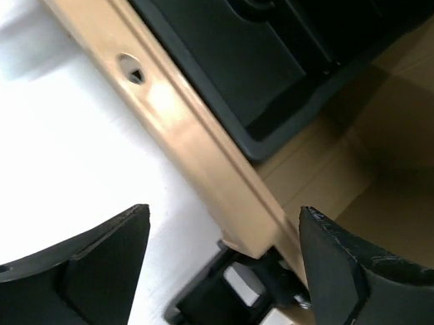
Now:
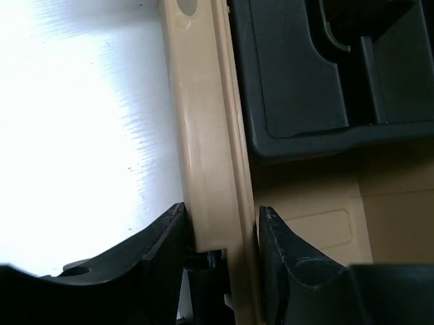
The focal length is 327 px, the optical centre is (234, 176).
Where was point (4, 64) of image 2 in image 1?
out of view
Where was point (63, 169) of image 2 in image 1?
[54, 219]
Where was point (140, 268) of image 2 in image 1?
on the gripper
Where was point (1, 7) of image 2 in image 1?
out of view
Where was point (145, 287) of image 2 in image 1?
on the gripper
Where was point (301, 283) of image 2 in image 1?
on the gripper
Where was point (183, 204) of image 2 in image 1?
on the gripper
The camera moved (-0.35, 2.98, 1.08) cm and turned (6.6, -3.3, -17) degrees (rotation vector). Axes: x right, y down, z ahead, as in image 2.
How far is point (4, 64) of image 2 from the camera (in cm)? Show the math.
Match in image 1: out of view, so can't triangulate
Depth by eye ≈ 26.6 cm
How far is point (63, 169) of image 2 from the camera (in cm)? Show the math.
Match in image 1: (54, 219)
Lens distortion: small
Without the rotation = (54, 219) rotated by (-6.6, 3.3, 17) degrees = (66, 204)
Shift in y = 204 − 169 = 35 px
Pixels from centre = 204 − 176 = 28 px
Depth = (focal length × move down − pixels from centre × move ahead) / shift = (327 × 2.98 − 28 × 1.08) / 35 = (974.46 − 30.24) / 35 = 944.22 / 35 = 27.0 cm
